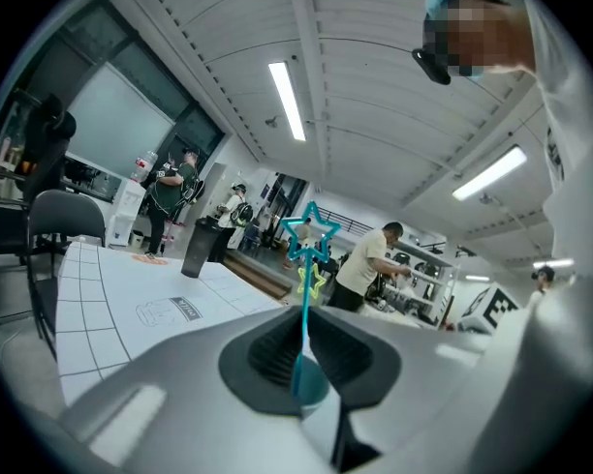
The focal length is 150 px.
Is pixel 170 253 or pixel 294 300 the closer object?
pixel 170 253

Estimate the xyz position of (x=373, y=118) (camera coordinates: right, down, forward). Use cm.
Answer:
(100.2, -157.2, 145.6)

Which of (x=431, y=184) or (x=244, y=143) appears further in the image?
(x=244, y=143)

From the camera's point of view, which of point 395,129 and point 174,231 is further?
point 174,231

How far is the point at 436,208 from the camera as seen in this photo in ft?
7.662

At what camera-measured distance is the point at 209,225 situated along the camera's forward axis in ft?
1.436

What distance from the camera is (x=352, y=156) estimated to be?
240.3 centimetres

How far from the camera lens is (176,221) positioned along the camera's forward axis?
2.462m

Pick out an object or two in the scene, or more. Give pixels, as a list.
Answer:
- blue star stick (304, 296)

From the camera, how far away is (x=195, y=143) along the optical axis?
2310 mm

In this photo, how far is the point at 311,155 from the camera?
2.914 m

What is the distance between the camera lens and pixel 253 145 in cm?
323.7

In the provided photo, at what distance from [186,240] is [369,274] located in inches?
116.54

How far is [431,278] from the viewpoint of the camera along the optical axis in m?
1.989

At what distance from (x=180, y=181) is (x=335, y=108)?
7.538 feet

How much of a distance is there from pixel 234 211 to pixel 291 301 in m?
1.908

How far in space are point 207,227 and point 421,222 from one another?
3.947 metres

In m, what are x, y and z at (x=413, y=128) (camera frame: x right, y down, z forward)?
(1.456, -1.377, 1.255)
